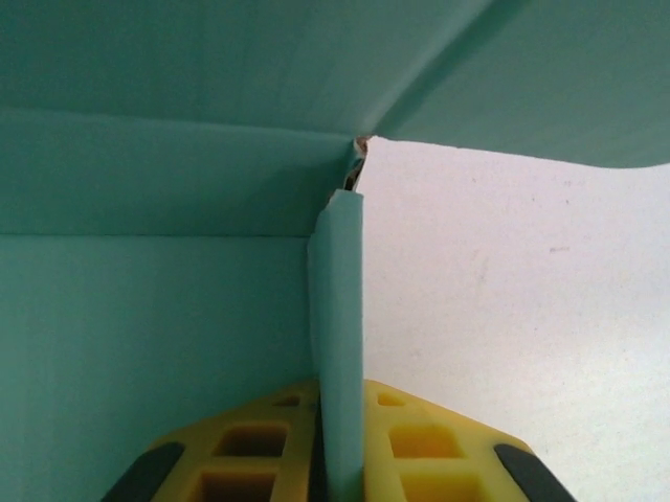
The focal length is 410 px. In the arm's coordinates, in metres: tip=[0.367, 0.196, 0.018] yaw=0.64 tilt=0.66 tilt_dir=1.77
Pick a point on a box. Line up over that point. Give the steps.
Box: pixel (157, 324)
Where the gripper would land: (334, 401)
Offset right in the picture ≈ -0.040 m
Offset up in the picture ≈ 0.018 m
Picture right, in the arm's axes = (cos(yaw), sin(yaw)) = (cos(0.64), sin(0.64)) = (0.802, 0.597)
Picture up, in the arm's axes = (-sin(yaw), cos(yaw)) = (-0.597, 0.802)
Move = offset right × picture right + offset up × picture up = -0.040 × (0.802, 0.597) + 0.018 × (-0.597, 0.802) = (-0.043, -0.009) m
Goal = tip + move = (0.367, 0.196) + (-0.043, -0.009) = (0.324, 0.187) m
Length of the move = √((-0.043)² + (-0.009)²) = 0.044 m
Lined up already (within 0.02 m)? 0.044 ≥ 0.02, so no
